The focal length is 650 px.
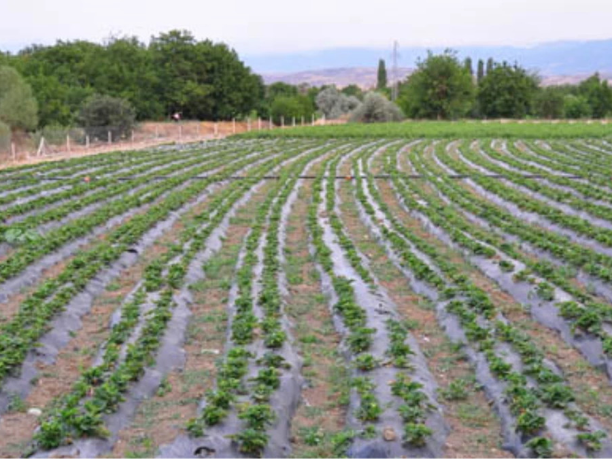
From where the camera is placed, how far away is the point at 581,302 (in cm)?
991

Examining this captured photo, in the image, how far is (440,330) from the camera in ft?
31.4

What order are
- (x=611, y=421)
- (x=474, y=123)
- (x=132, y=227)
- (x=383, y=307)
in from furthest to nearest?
(x=474, y=123), (x=132, y=227), (x=383, y=307), (x=611, y=421)

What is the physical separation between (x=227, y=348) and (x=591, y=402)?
4.53 metres

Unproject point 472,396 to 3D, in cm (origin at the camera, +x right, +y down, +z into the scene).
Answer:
(193, 193, 743)

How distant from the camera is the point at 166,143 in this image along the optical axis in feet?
146

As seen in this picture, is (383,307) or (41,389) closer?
(41,389)

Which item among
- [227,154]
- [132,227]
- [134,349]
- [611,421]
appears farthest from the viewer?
[227,154]

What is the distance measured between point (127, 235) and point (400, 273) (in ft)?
20.9

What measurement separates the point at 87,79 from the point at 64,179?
139 feet

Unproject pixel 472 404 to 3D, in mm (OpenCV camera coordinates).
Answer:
(1872, 1967, 7245)

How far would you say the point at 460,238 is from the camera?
14310 mm

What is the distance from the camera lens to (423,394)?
674cm

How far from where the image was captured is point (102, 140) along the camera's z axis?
46.2 meters

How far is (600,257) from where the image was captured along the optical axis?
40.3ft

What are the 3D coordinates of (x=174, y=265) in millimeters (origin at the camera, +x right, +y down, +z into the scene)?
(-2438, 670, 12269)

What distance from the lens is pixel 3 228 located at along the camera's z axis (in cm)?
1566

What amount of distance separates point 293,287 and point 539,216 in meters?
8.39

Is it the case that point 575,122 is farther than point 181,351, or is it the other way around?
point 575,122

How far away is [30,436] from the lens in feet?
22.0

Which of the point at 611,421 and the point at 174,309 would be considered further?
the point at 174,309

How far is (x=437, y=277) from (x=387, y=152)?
25897 millimetres

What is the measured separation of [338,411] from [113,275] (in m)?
6.71
